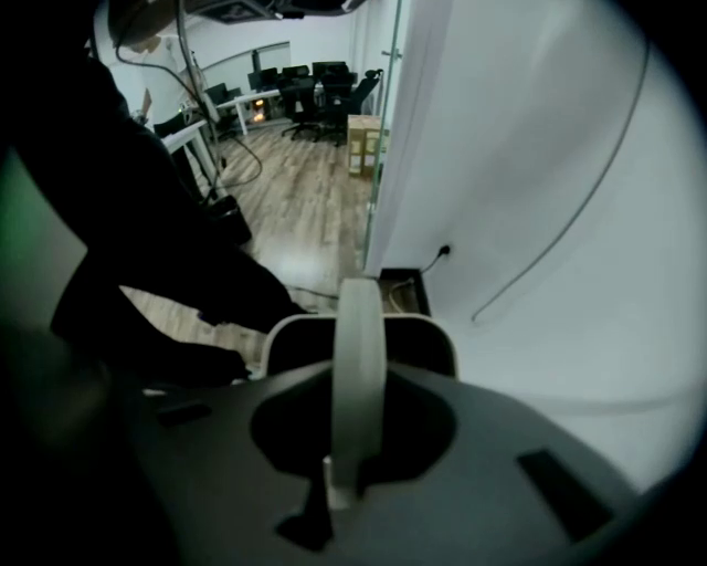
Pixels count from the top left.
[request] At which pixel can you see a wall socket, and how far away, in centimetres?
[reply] <444, 251>, 57 cm
